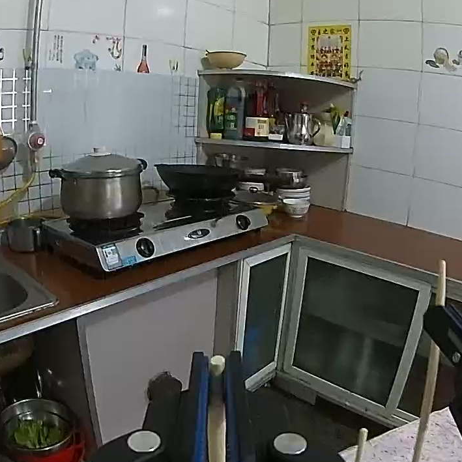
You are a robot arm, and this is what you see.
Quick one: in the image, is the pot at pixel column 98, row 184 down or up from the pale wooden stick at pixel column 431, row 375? up
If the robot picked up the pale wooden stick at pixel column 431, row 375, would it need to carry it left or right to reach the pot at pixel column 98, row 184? left
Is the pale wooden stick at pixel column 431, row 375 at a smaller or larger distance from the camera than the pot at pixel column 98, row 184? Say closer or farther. closer
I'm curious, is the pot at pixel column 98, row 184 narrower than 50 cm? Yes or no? yes
